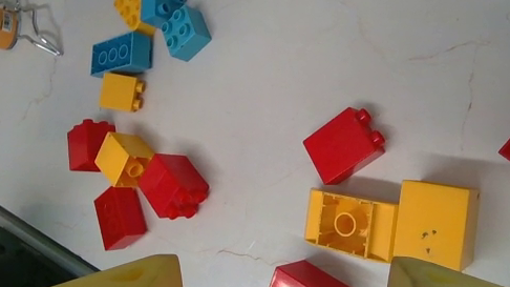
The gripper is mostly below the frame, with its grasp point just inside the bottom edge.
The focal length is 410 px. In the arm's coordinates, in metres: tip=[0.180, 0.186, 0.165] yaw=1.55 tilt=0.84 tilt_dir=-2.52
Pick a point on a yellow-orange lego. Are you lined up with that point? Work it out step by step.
Yellow-orange lego: pixel (352, 225)
Going straight down, the gripper lands at: (429, 237)
Offset right in the picture: about -0.047 m
Offset up in the picture: about 0.003 m
Picture right, in the arm's axes = (cos(yaw), sin(yaw)) = (cos(1.55), sin(1.55)) = (0.021, 1.000)
Picture up, in the arm's axes = (-sin(yaw), cos(yaw)) = (-1.000, 0.021)
Move = offset right * picture right + offset up * picture up = -0.047 * (0.021, 1.000) + 0.003 * (-1.000, 0.021) = (-0.004, -0.047) m
New position = tip + move = (0.180, 0.186) + (-0.004, -0.047) = (0.176, 0.139) m
Distance to move = sqrt((-0.004)^2 + (-0.047)^2) = 0.047 m
Lined up (within 0.02 m)? 0.047 >= 0.02, so no
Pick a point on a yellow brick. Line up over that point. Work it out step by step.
Yellow brick: pixel (124, 157)
Going straight down, the gripper lands at: (429, 237)
Offset right in the picture: about -0.239 m
Offset up in the picture: about 0.051 m
Picture right, in the arm's axes = (cos(yaw), sin(yaw)) = (cos(1.55), sin(1.55)) = (0.021, 1.000)
Picture up, in the arm's axes = (-sin(yaw), cos(yaw)) = (-1.000, 0.021)
Move = offset right * picture right + offset up * picture up = -0.239 * (0.021, 1.000) + 0.051 * (-1.000, 0.021) = (-0.056, -0.238) m
New position = tip + move = (0.180, 0.186) + (-0.056, -0.238) = (0.124, -0.052) m
Distance to move = sqrt((-0.056)^2 + (-0.238)^2) = 0.244 m
Lined up already (within 0.02 m)? 0.244 >= 0.02, so no
